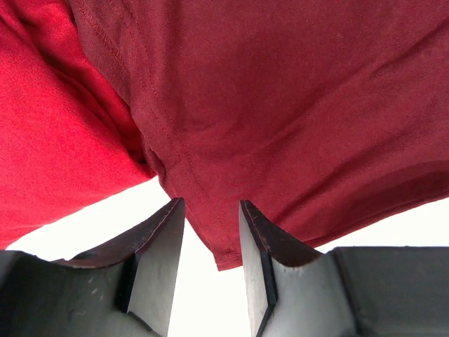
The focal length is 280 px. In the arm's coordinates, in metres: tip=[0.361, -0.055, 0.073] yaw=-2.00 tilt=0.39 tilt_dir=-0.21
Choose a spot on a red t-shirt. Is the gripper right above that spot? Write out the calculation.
Red t-shirt: pixel (303, 109)
Spot straight below the gripper: (221, 160)
Offset right in the image ≈ 0.052 m
Offset up in the image ≈ 0.039 m
Image right, in the arm's axes = (cos(yaw), sin(yaw)) = (cos(-2.00), sin(-2.00)) = (-0.416, -0.909)
Image up, in the arm's axes = (-sin(yaw), cos(yaw)) = (0.909, -0.416)
Move = offset right * image right + offset up * image up = 0.052 * (-0.416, -0.909) + 0.039 * (0.909, -0.416) = (0.014, -0.063) m
Goal = tip + move = (0.361, -0.055) + (0.014, -0.063) = (0.375, -0.118) m
Distance to move = sqrt(0.014^2 + (-0.063)^2) = 0.065 m
Lined up (within 0.02 m)? 0.065 >= 0.02, so no
